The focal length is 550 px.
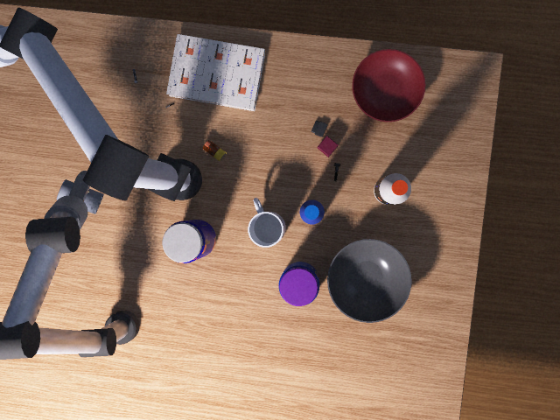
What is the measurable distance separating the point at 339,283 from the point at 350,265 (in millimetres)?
49

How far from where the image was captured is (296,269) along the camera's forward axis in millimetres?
1176

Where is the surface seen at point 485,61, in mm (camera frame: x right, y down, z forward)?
(469, -339, 1252)

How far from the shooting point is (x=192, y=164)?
1.267m

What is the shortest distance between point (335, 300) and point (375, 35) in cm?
105.7

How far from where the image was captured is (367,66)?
125.0cm

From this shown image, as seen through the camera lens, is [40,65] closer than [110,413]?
Yes

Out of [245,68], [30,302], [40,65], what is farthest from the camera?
[245,68]

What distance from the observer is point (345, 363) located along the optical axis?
4.191ft

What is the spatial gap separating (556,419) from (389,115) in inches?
50.99

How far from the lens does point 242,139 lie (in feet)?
4.236

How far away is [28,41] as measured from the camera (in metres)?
0.968

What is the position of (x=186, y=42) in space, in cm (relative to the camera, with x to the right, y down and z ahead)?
(-21.4, -38.5, 127.2)

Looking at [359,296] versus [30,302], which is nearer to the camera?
[30,302]

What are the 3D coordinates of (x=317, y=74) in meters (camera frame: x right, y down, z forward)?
(0.087, -0.313, 1.278)

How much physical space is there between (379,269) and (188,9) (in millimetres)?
1198

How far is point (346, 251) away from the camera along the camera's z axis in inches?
48.80

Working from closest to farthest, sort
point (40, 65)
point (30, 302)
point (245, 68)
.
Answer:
point (30, 302) → point (40, 65) → point (245, 68)

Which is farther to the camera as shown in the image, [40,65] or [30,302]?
[40,65]

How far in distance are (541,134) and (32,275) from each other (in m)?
1.646

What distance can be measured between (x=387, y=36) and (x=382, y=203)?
856mm

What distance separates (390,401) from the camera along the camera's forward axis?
1.270 metres

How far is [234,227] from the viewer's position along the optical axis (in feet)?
4.244
